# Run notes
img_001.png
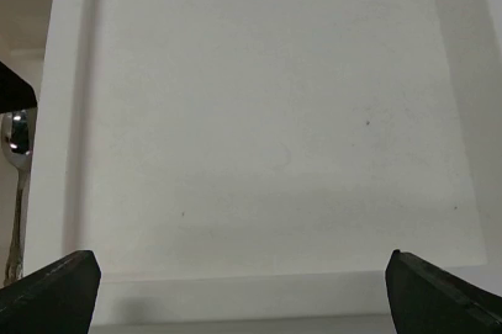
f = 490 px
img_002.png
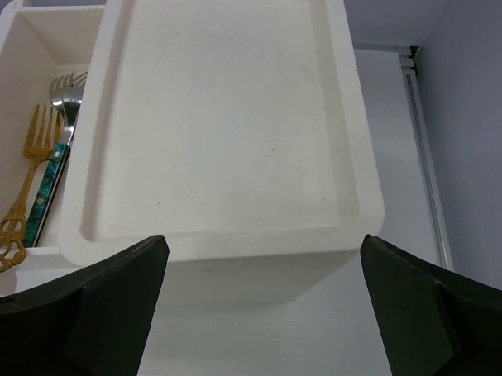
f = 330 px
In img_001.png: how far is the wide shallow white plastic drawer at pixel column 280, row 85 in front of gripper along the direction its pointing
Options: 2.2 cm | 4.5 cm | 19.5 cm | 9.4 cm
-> 9.4 cm
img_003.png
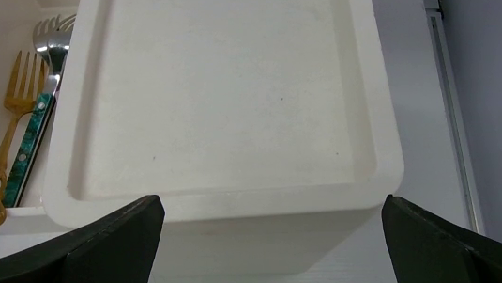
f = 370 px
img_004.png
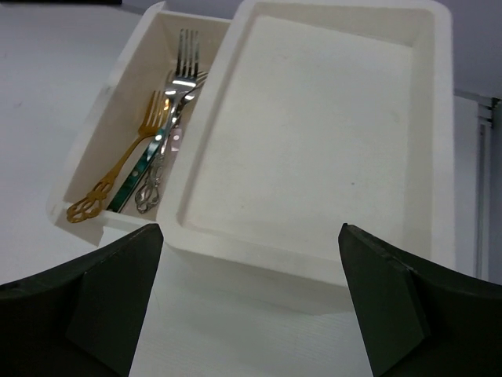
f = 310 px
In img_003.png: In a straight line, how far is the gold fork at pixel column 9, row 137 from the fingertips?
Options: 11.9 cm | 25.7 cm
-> 25.7 cm
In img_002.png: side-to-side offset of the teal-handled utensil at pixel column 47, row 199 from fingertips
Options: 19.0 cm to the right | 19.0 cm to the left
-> 19.0 cm to the left
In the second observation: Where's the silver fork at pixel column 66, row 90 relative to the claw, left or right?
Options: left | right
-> left
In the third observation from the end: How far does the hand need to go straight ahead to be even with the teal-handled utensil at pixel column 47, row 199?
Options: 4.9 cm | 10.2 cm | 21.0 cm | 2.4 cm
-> 10.2 cm
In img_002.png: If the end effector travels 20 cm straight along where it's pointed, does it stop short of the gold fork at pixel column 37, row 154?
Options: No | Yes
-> No
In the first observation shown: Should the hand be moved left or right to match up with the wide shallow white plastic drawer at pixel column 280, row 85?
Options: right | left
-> right
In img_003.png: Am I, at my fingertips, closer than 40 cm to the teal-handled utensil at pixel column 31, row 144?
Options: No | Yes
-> Yes
